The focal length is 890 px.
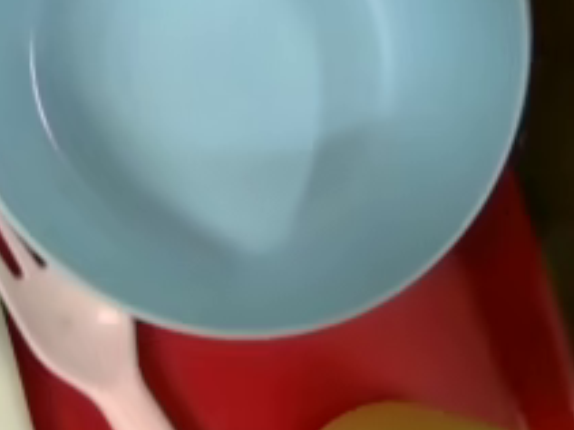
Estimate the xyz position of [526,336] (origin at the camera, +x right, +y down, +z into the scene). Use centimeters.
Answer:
(6.5, 3.3, 23.6)

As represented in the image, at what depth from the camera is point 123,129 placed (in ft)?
0.697

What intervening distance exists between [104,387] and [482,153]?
0.103 meters

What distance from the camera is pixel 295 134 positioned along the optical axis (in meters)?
0.222

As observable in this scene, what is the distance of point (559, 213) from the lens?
24.6 centimetres

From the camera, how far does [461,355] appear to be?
0.788 feet

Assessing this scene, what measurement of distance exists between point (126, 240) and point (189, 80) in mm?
44

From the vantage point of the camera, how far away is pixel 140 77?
21.3 cm

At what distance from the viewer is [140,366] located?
215mm

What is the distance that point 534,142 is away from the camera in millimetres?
242

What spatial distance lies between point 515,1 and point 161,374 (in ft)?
0.393

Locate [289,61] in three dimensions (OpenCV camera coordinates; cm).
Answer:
(0.1, -3.7, 22.1)

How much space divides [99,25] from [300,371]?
0.098m

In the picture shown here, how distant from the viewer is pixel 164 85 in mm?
214

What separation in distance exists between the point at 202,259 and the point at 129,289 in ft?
0.103

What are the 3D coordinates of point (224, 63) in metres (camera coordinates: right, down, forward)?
(-0.015, -0.036, 0.217)

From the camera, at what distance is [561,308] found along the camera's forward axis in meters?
0.248
